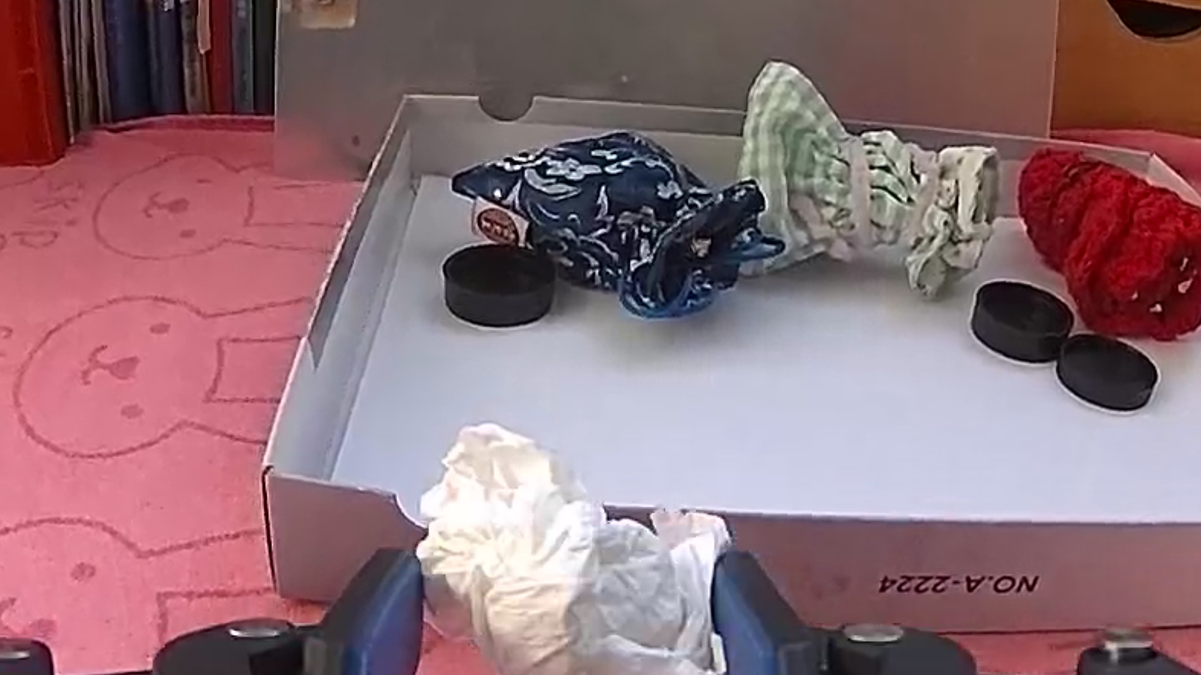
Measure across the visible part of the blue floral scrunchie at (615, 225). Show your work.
True size ≈ 8.9 cm
Edges: (489, 161), (743, 270)
Apparent size = √((743 − 489)² + (270 − 161)²) = 276 px
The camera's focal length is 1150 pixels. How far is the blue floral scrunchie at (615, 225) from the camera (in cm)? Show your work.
Depth = focal length × true size ÷ apparent size = 1150 × 8.9 ÷ 276 = 37.1 cm
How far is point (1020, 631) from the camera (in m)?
0.244
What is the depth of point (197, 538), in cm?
25.7
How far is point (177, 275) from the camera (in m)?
0.361
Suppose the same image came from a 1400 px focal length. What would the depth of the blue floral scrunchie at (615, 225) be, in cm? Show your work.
Depth = focal length × true size ÷ apparent size = 1400 × 8.9 ÷ 276 = 45.1 cm
